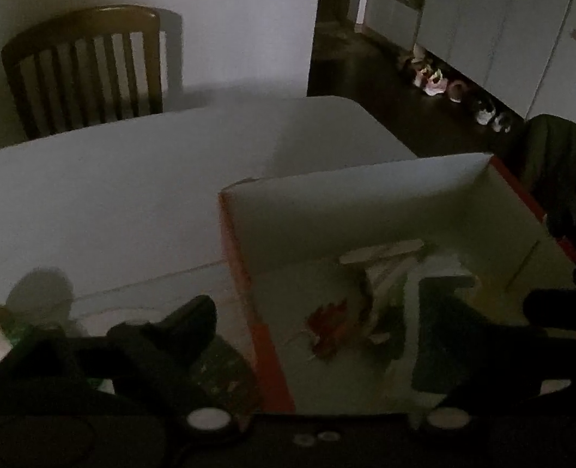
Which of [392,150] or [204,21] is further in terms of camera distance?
[204,21]

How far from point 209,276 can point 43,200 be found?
24.5 centimetres

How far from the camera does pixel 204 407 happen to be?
0.221 feet

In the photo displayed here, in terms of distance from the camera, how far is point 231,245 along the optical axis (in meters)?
0.291

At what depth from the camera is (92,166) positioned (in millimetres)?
480

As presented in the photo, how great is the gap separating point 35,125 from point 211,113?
731mm

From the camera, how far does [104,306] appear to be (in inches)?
13.83

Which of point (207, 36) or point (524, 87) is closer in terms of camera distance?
point (207, 36)

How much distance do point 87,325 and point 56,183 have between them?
8.62 inches

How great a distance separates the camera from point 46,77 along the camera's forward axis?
91.6 cm

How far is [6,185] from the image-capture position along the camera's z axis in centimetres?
44.6

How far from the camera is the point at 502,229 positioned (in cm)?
37.8

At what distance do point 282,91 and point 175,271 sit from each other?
3.835 ft

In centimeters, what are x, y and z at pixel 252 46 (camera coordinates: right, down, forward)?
(-12.7, -61.0, 122.8)

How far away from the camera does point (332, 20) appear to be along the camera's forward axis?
112.81 inches

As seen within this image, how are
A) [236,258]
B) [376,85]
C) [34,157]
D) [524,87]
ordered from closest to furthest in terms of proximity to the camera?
[236,258], [34,157], [524,87], [376,85]

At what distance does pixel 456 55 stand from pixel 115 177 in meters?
2.232

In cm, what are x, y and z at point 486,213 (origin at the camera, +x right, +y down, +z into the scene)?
(21.2, -2.0, 39.9)

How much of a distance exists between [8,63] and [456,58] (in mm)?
2234

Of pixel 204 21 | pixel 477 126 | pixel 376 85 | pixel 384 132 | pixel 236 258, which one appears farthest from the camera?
pixel 376 85

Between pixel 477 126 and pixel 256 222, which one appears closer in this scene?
pixel 256 222

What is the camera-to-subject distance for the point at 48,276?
0.364 m

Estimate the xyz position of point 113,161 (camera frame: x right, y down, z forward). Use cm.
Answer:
(-23.0, -9.0, 48.9)
